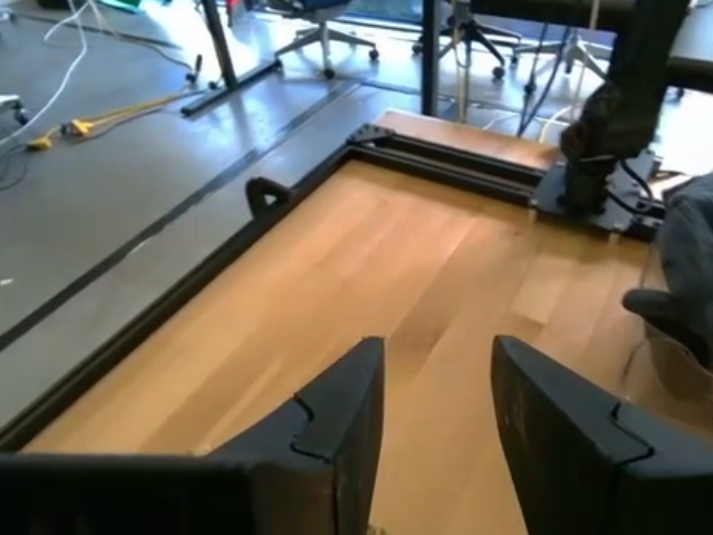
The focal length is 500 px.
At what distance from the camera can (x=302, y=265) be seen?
647mm

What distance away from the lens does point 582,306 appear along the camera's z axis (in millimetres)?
551

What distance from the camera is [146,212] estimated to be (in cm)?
249.3

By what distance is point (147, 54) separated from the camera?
409.1 cm

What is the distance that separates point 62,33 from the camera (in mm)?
4652

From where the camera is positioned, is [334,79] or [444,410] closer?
[444,410]

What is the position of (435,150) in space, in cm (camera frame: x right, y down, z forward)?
(12.8, -18.7, 80.2)

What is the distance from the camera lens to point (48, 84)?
12.457 ft

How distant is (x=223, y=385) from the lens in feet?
1.702

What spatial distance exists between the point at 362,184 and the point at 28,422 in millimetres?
512

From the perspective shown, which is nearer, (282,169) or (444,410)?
(444,410)

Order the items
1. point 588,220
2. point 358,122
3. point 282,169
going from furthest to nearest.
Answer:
point 358,122 → point 282,169 → point 588,220

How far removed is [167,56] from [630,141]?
13.476ft

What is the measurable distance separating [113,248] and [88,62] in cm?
254.5

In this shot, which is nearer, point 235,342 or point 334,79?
point 235,342

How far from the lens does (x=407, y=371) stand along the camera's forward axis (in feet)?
1.675

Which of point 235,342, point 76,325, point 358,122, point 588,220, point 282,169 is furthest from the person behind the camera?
point 358,122

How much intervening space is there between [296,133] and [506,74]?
4.861ft

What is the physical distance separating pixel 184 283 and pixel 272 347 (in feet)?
0.493

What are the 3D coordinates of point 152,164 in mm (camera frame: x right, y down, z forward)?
(-1127, -570, 2837)

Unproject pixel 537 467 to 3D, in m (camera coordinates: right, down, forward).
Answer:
(0.030, 0.033, 0.079)

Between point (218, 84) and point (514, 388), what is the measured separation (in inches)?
149.64

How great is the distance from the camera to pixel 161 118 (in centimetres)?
325.6
